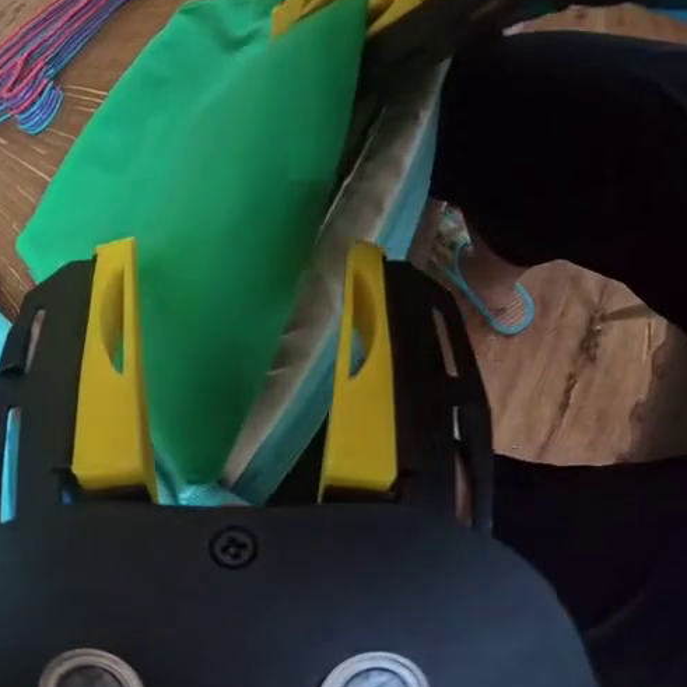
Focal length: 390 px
closest between pixel x=469, y=108 and pixel x=533, y=308: pixel x=469, y=108
pixel x=42, y=452 observed depth: 5.9 cm
real distance pixel x=42, y=452 to pixel x=469, y=108: 28.8 cm
depth of pixel x=351, y=456: 7.3 cm
range to pixel x=549, y=431: 70.0 cm
3D distance between pixel x=549, y=431 and pixel x=533, y=308: 22.6 cm
deeper object, pixel x=564, y=235 vs pixel x=522, y=94: pixel x=564, y=235
